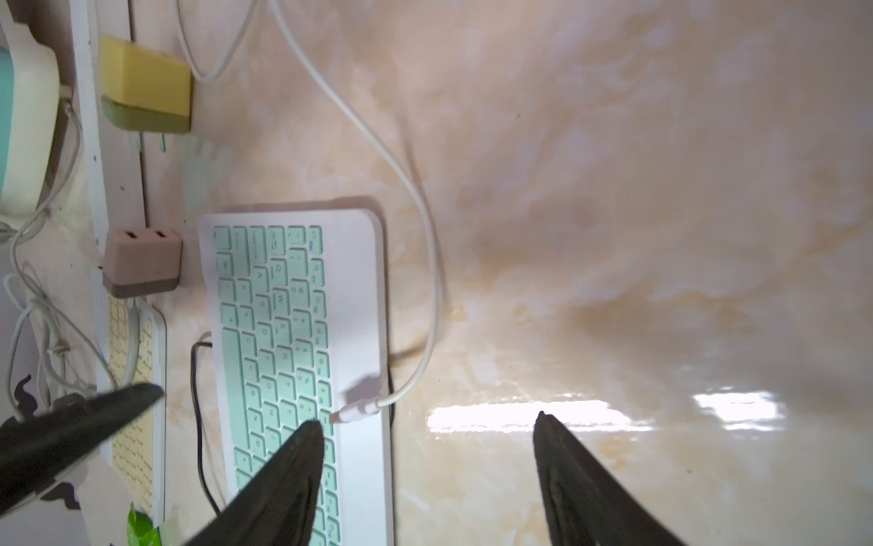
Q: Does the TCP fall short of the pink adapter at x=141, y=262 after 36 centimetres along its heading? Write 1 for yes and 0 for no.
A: 0
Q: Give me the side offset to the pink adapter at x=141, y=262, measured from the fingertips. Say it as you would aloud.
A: Left: twenty-two centimetres
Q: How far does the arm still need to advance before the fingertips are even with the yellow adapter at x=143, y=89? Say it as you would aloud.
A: Sixteen centimetres
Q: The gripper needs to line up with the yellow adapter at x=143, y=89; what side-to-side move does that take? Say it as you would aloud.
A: Left: nineteen centimetres
